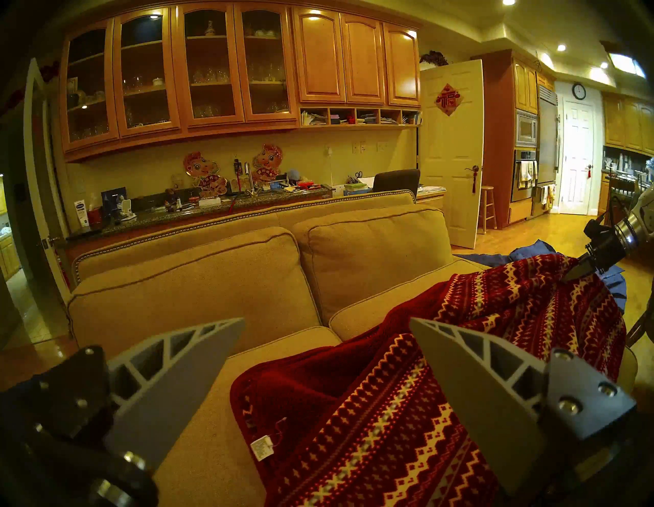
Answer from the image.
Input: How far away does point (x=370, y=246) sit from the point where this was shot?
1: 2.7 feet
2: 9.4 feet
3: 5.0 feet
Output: 1: 2.7 feet
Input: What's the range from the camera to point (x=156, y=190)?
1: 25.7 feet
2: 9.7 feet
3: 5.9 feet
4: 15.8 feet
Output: 3: 5.9 feet
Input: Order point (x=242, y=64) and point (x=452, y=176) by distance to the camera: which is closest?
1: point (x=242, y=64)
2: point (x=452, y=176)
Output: 1: point (x=242, y=64)
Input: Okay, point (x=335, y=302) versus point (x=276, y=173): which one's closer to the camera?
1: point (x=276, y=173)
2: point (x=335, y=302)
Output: 2: point (x=335, y=302)
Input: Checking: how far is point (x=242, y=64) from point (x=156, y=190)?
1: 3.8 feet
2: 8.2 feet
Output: 1: 3.8 feet
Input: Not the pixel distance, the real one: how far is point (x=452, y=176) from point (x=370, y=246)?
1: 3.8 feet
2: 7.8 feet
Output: 2: 7.8 feet
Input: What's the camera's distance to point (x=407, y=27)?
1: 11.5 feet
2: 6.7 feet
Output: 2: 6.7 feet
